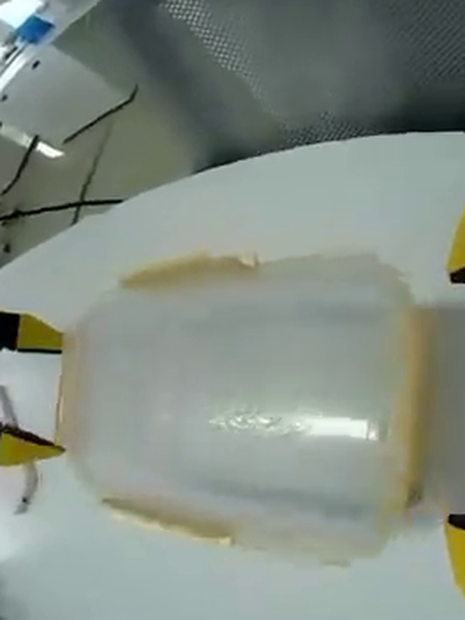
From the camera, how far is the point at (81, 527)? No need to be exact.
~0.26 m
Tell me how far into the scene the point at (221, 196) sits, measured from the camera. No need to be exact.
~0.27 m
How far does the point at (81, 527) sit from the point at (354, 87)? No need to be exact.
~0.41 m
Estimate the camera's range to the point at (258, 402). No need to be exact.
~0.20 m
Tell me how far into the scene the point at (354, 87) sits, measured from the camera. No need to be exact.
~0.24 m
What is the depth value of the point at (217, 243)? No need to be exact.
~0.26 m
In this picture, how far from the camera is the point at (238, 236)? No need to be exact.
~0.25 m
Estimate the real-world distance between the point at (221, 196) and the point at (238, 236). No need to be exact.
~0.04 m
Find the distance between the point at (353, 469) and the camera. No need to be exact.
~0.16 m
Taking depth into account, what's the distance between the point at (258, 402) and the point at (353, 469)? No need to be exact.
~0.06 m
